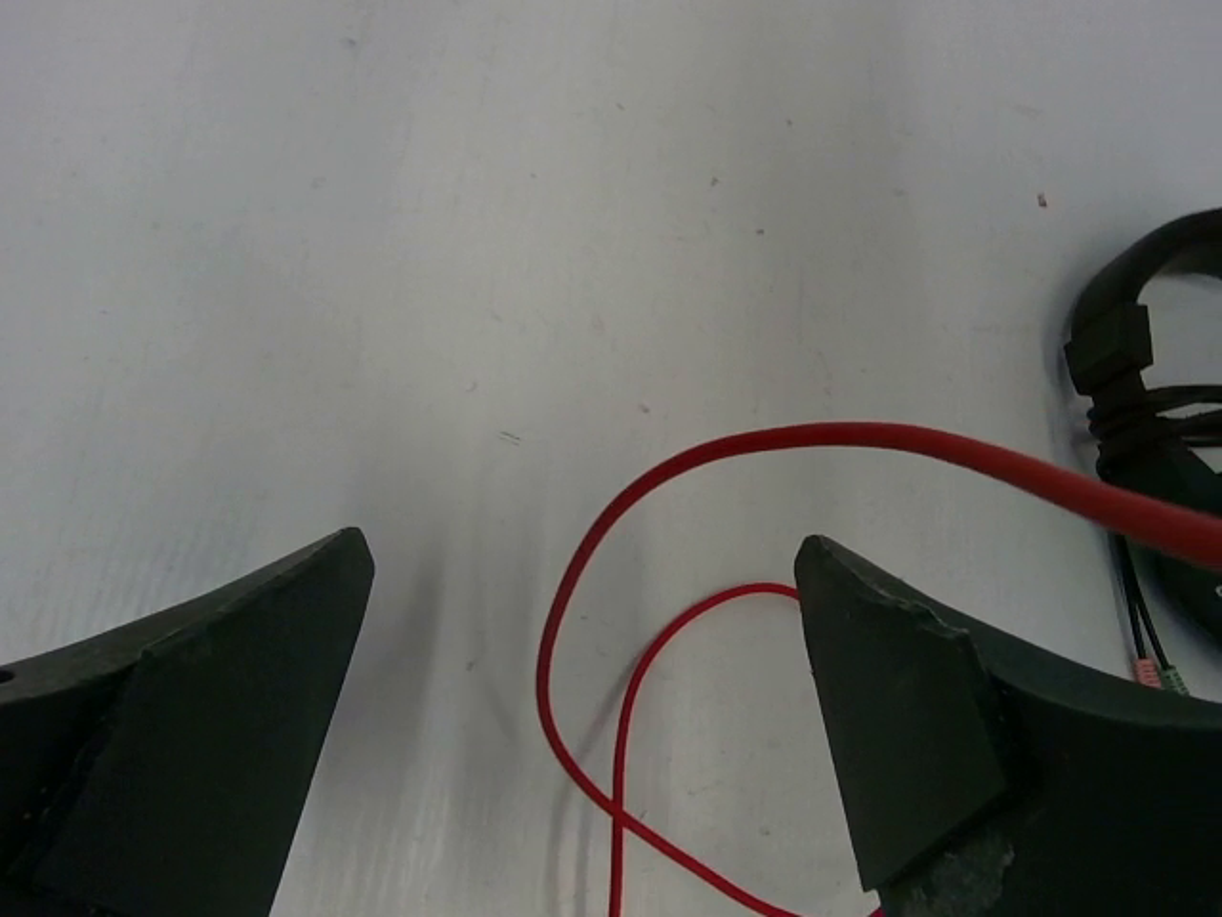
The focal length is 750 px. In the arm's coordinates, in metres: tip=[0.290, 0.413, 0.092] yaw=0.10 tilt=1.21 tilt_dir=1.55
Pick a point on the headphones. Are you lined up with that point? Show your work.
Headphones: pixel (1148, 457)
Going straight down, the gripper lands at: (511, 599)
Error right in the picture ≈ 0.217 m
Error up in the picture ≈ 0.055 m
Picture right, in the arm's axes = (cos(yaw), sin(yaw)) = (cos(0.10), sin(0.10)) = (0.995, 0.100)
Picture up, in the arm's axes = (-sin(yaw), cos(yaw)) = (-0.100, 0.995)
Move = error right · picture right + error up · picture up = 0.217 · (0.995, 0.100) + 0.055 · (-0.100, 0.995) = (0.210, 0.076) m
New position = tip + move = (0.290, 0.413) + (0.210, 0.076) = (0.500, 0.489) m
Distance to move = √(0.210² + 0.076²) = 0.223 m
Lined up (within 0.02 m)? 0.223 ≥ 0.02, so no
